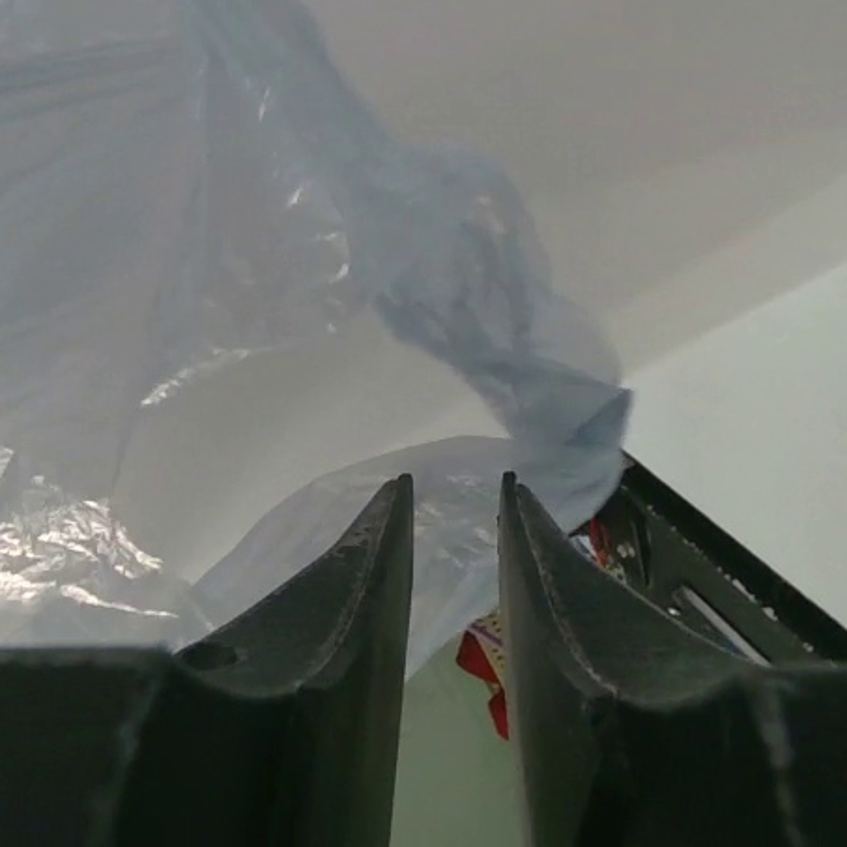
Looking down the gripper's axis, the fingertips are behind the bin near (711, 116) by 0.104 meters.
To line up with the bin near (711, 116), the gripper must shift right.
